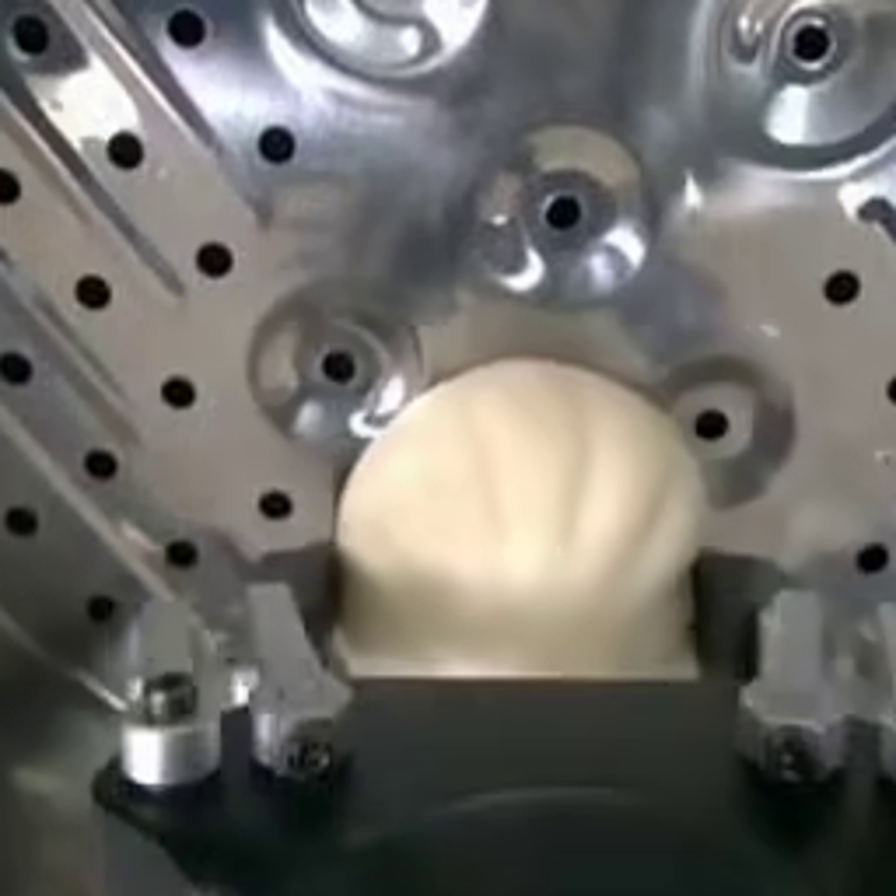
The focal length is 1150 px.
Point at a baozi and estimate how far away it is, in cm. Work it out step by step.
Pixel: (526, 516)
Edges: (339, 516), (706, 521)
Size in the image = sqrt((706 - 339)^2 + (521 - 516)^2) = 367 px
Physical size ≈ 7.4 cm
Distance = focal length * physical size / size in the image = 1150 * 7.4 / 367 = 23.2 cm
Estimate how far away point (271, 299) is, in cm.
21.5
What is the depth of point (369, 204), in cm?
20.8
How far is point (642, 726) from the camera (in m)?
0.156
